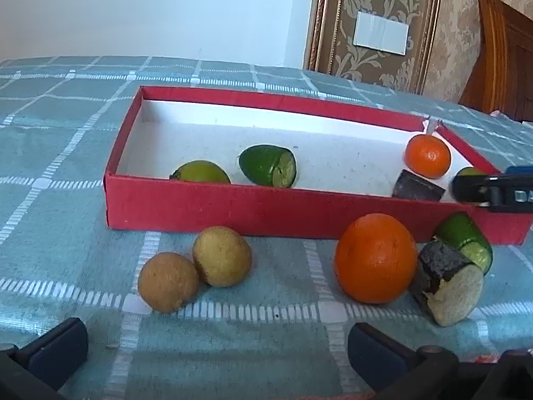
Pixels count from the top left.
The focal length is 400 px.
Query: Shifting my gaze from the small orange located at <428, 155> to the small brown fruit located at <168, 282> in this shot, do my eyes move left or right?
A) left
B) right
Result: A
Query: In the camera view, does sliding the small orange located at <428, 155> away from the small brown fruit located at <168, 282> mean moving it right or left?
A) right
B) left
Result: A
Query: If the items were numbered upward starting from the bottom of the picture, which of the small brown fruit located at <168, 282> or the small orange located at <428, 155> gets the smaller number?
A) the small orange
B) the small brown fruit
Result: B
Query: Of the small brown fruit located at <168, 282> and the small orange located at <428, 155>, is the small brown fruit located at <168, 282> the one that isn't nearer the camera?
A) yes
B) no
Result: B
